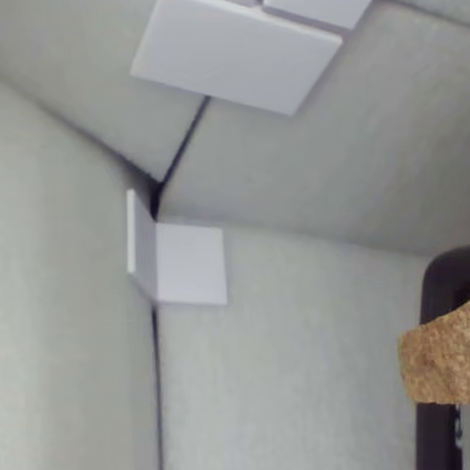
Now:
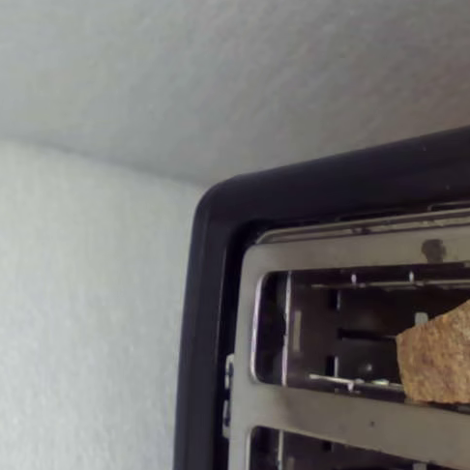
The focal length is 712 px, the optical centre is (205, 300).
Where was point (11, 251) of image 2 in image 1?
[280, 312]
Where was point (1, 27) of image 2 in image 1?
[280, 156]
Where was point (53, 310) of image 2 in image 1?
[312, 355]
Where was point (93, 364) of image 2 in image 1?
[344, 397]
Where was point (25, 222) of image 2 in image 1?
[289, 290]
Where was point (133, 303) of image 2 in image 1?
[372, 350]
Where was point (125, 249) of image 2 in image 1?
[363, 308]
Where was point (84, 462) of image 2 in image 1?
out of view
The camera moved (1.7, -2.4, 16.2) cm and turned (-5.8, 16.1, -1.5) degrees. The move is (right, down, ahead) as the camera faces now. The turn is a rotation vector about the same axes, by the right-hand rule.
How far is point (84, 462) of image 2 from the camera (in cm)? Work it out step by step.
Match in image 1: out of view, so can't triangulate
Depth by eye ~ 47.9 cm
